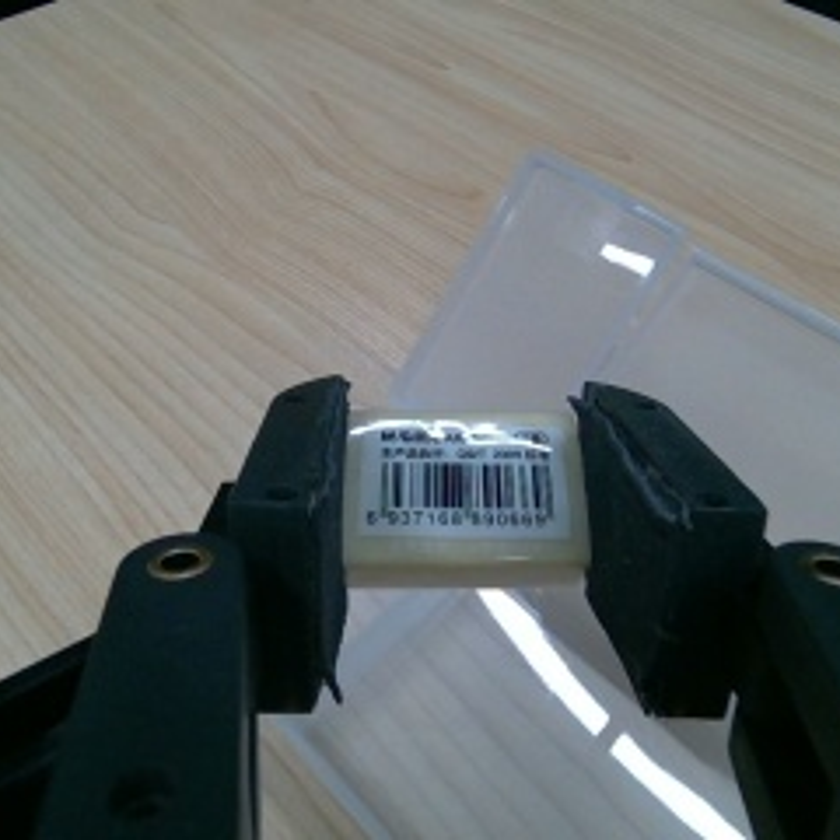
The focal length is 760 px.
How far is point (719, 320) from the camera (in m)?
0.169
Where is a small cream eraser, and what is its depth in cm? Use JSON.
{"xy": [467, 509], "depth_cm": 9.5}
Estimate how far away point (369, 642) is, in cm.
18.0
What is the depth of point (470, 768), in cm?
16.3
